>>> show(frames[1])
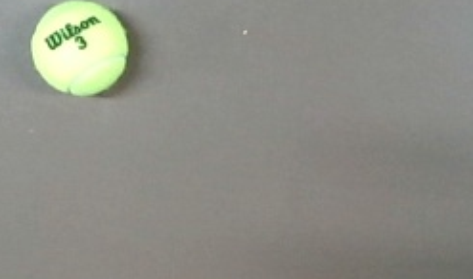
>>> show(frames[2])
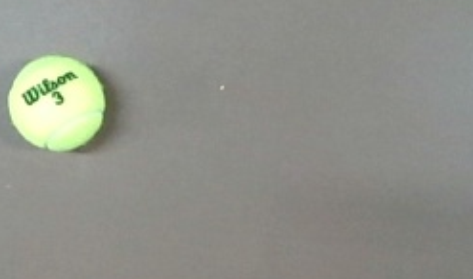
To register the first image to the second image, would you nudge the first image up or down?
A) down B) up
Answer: A)
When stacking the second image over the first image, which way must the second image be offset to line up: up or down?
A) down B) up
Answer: B)
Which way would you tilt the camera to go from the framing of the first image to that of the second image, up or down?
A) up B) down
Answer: A)
